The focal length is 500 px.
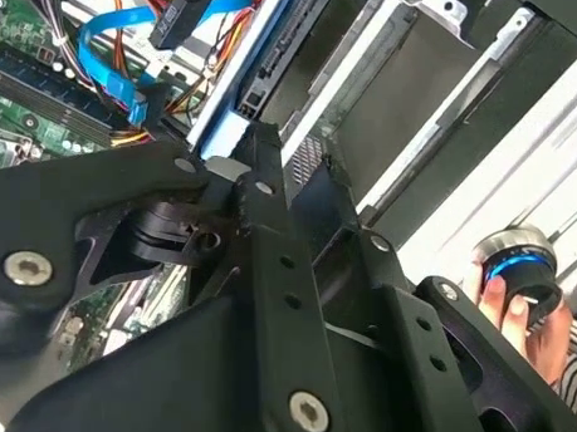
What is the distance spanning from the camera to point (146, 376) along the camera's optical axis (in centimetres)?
6.5

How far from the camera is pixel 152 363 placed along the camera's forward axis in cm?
6.7

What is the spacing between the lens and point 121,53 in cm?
29.6

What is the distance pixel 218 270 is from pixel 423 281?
5.1cm

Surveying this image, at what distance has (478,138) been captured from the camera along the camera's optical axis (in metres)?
0.198

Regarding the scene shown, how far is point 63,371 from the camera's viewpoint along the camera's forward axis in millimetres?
68

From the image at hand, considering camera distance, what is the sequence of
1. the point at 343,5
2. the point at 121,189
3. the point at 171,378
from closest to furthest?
1. the point at 171,378
2. the point at 121,189
3. the point at 343,5

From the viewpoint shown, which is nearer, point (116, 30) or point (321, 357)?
point (321, 357)

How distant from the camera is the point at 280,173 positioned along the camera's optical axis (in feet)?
0.424

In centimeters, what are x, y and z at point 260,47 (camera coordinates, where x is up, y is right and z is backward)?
(7.0, -1.2, -20.5)

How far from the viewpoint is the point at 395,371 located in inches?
3.37

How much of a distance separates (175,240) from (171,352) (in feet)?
0.127

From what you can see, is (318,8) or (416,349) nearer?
(416,349)

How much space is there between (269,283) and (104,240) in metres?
0.033

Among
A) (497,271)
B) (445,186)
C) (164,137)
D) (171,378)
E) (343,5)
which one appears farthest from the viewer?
(497,271)

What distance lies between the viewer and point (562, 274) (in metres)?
0.471

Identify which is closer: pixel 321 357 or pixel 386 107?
pixel 321 357

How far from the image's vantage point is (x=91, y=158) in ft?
0.308

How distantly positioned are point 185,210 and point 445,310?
6.3 centimetres

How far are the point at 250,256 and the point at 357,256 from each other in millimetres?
39

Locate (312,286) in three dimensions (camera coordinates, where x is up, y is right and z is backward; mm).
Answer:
(-12, 4, -88)

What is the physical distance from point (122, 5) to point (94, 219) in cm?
29.3

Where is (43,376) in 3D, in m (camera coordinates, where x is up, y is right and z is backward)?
(-0.021, -0.033, -0.065)
